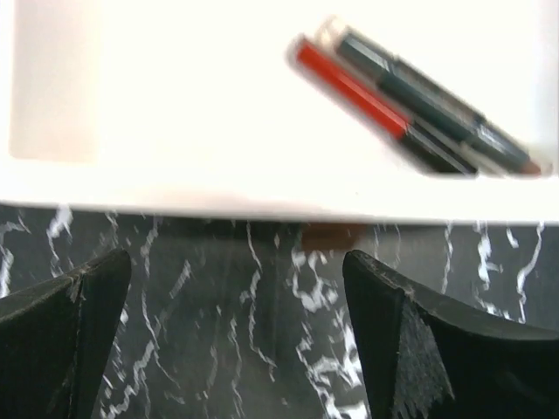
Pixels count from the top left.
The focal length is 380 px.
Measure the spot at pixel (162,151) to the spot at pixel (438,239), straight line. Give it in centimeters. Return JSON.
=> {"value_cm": 19.3}
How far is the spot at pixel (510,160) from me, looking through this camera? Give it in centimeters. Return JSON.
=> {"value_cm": 18.1}
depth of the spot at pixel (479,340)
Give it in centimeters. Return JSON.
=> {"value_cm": 6.4}
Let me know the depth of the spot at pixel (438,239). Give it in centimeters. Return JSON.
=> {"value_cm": 26.9}
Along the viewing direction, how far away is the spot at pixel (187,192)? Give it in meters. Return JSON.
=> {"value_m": 0.123}
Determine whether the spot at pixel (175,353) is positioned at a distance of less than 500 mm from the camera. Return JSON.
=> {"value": true}
